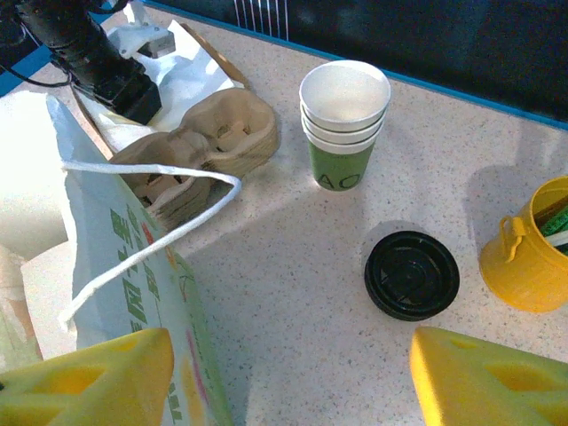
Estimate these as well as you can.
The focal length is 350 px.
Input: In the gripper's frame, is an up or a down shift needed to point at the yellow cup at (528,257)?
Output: down
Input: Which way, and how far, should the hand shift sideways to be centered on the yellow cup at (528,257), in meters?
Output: right: 0.210 m
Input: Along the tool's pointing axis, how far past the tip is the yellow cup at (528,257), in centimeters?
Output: 18.6 cm
